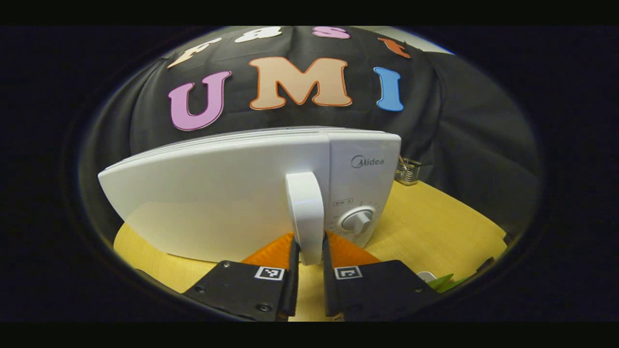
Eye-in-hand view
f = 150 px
Q: Estimate the camera's range to the upright white door handle. Use metres. Just the number.
A: 0.101
Q: Please tell me the depth of the white microwave oven as seen from the camera. Use metres. Just the number.
A: 0.118
Q: Does the upright white door handle stretch wider than 0.01 metres?
A: yes
Q: Now find how far the upright white door handle at (x=305, y=212) is from the small metal holder at (x=408, y=170). Use metres. Just the number.
A: 0.533
Q: Give me the depth of the small metal holder. Use metres. Just the number.
A: 0.485
Q: Judging from the image, how far is the control knob at (x=357, y=222) from the white microwave oven at (x=232, y=193)? Use metres. Just the number.
A: 0.130
